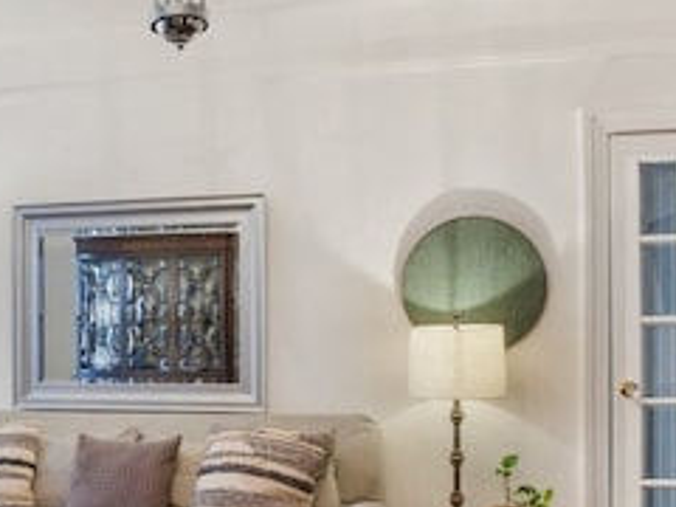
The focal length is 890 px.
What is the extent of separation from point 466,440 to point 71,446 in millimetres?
1678

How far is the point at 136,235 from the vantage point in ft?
13.4

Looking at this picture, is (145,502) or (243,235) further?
(243,235)

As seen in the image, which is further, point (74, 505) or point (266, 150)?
point (266, 150)

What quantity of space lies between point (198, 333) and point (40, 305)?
31.4 inches

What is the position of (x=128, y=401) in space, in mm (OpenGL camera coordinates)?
(-982, -688, -3995)

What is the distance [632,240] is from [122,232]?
2.20 meters

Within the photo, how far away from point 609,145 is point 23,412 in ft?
9.32

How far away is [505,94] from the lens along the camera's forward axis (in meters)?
4.05

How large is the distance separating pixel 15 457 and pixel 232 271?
127 centimetres

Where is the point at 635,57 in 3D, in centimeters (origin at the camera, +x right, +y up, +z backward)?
(117, 77, -405)

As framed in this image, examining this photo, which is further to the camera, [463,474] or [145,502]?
[463,474]

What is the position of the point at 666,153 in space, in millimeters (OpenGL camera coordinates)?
(1301, 380, -4012)

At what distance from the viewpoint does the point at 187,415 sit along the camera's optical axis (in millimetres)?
3959

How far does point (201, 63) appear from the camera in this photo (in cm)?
416

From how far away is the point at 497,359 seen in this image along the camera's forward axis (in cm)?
352

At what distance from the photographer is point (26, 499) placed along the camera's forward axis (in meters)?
3.35

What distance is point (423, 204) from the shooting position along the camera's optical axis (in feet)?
13.2

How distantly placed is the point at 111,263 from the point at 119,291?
141 mm

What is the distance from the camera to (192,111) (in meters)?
4.14

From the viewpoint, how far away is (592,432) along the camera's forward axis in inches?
151
